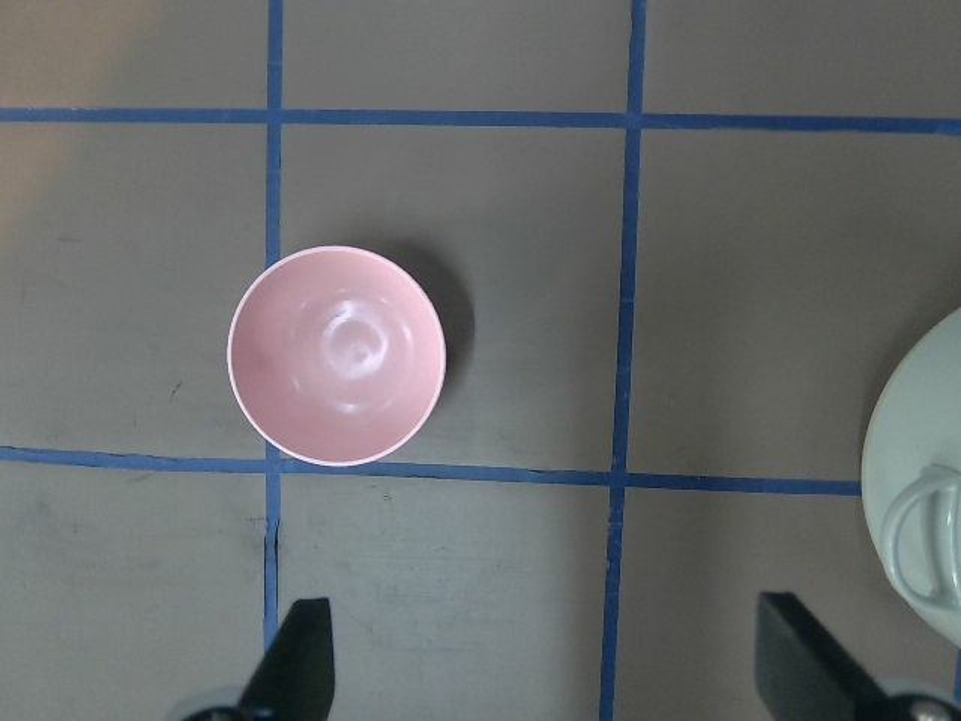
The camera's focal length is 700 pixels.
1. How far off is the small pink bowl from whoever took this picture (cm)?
47.0 cm
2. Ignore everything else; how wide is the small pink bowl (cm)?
13.5 cm
